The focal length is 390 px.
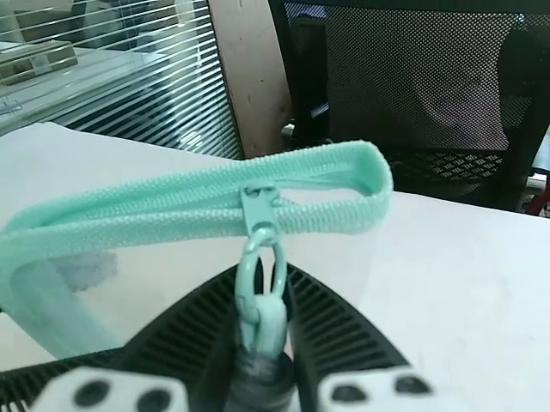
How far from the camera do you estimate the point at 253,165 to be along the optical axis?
129mm

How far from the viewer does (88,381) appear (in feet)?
0.244

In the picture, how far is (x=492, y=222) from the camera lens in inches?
17.10

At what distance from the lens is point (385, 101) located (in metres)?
0.808

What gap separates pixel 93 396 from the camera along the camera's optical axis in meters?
0.071

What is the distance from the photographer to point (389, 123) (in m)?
0.834

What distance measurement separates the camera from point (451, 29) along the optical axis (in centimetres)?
66.5

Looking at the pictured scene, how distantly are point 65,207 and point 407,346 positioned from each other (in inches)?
11.00

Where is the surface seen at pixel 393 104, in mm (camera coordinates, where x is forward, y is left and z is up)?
(803, -224, 211)

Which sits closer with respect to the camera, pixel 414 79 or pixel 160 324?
pixel 160 324

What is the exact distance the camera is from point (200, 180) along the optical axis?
0.126 meters

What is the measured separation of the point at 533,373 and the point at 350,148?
0.274 meters

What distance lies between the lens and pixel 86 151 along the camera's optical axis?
59.6cm

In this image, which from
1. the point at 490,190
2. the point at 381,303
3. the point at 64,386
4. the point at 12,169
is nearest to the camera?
the point at 64,386

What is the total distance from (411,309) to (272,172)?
10.38 inches

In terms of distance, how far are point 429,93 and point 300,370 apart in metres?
0.760

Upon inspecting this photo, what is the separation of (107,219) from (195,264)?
283mm

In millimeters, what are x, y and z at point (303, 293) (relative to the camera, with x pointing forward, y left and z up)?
(115, -6, -26)

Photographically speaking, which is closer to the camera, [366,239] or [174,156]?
[366,239]

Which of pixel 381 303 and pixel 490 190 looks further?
pixel 490 190

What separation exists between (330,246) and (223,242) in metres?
0.115

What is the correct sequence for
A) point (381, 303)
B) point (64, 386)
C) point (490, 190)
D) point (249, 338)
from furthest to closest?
1. point (490, 190)
2. point (381, 303)
3. point (249, 338)
4. point (64, 386)

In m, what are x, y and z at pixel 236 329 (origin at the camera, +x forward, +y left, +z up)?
(0.107, 0.013, -0.034)
